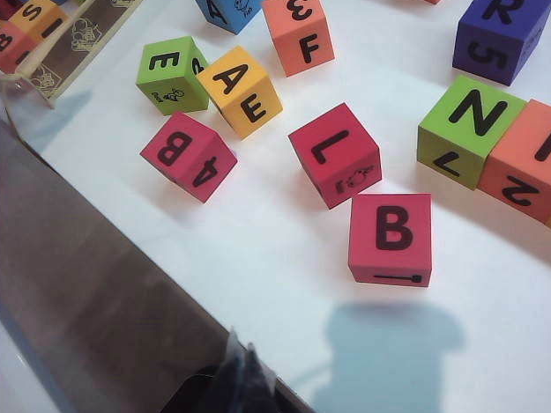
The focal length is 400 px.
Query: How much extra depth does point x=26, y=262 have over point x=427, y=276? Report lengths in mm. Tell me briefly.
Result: Seen from the camera, point x=26, y=262 lies further off than point x=427, y=276 by about 1126 mm.
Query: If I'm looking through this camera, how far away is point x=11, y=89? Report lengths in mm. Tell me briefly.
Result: The depth of point x=11, y=89 is 519 mm.
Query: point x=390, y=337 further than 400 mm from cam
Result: No
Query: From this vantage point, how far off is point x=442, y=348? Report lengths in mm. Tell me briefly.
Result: Point x=442, y=348 sits 268 mm from the camera.
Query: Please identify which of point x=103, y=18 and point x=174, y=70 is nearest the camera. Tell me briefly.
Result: For point x=103, y=18 versus point x=174, y=70, closer to the camera is point x=174, y=70.
